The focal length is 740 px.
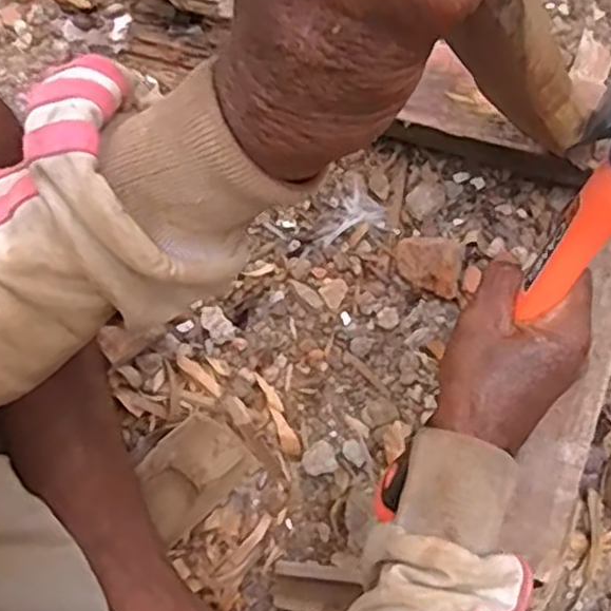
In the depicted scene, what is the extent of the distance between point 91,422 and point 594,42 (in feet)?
1.610

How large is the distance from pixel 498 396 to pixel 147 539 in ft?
0.869

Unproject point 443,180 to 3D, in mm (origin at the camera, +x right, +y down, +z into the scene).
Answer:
(115, -102, 594)

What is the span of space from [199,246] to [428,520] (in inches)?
7.45

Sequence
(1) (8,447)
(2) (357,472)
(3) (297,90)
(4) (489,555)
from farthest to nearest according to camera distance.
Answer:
(2) (357,472) > (1) (8,447) > (4) (489,555) > (3) (297,90)

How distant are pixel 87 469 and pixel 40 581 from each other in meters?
0.068

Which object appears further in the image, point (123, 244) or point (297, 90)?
point (123, 244)

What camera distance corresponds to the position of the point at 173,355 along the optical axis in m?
0.600

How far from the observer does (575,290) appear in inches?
15.55

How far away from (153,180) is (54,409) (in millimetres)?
258

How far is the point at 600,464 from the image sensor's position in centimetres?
54.7

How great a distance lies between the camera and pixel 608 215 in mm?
358

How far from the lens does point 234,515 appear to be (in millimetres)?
584

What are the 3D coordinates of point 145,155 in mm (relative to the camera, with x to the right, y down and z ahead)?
(-52, -50, 255)

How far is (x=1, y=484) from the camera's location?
1.505 feet

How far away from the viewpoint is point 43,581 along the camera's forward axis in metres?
0.467

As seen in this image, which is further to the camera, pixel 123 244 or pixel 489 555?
pixel 489 555

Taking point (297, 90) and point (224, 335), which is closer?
point (297, 90)

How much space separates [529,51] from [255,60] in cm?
11.8

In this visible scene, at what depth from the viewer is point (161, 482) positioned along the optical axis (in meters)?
0.568

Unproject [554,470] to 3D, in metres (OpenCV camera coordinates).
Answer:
(0.185, 0.122, 0.527)

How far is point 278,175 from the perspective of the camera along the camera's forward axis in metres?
0.246

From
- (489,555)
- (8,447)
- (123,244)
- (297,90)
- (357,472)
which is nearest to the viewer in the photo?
(297,90)
